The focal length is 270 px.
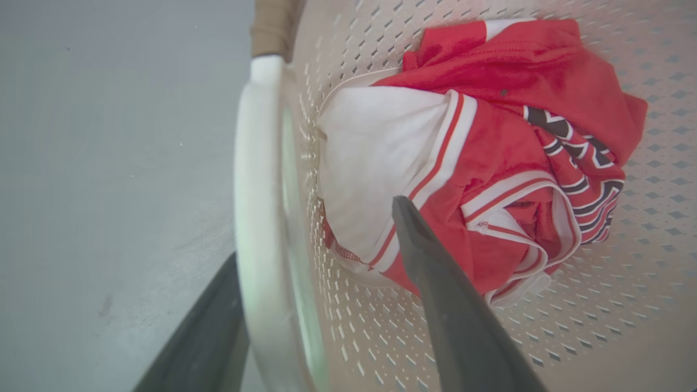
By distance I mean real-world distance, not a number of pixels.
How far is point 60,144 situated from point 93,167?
35 millimetres

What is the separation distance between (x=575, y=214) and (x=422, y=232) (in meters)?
0.187

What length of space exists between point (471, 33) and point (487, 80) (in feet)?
0.114

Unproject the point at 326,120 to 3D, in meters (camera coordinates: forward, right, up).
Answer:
(0.190, -0.015, 0.048)

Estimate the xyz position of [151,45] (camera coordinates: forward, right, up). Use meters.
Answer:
(0.219, -0.167, 0.121)

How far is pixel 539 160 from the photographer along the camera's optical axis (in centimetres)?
18.6

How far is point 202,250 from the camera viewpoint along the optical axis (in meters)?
0.229

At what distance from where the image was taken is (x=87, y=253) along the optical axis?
21.8 cm

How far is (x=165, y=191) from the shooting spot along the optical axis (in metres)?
0.224

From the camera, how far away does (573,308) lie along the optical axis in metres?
0.210

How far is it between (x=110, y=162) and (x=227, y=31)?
15.2cm

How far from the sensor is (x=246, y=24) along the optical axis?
22.3 centimetres

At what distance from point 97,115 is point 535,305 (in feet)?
1.336

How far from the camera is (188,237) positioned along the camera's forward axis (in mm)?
226

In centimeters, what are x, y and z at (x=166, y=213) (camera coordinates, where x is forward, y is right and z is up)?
(22.4, -15.5, -2.2)

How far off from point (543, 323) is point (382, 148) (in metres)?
0.191

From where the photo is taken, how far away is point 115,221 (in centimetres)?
22.1

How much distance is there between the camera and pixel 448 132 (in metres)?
0.175
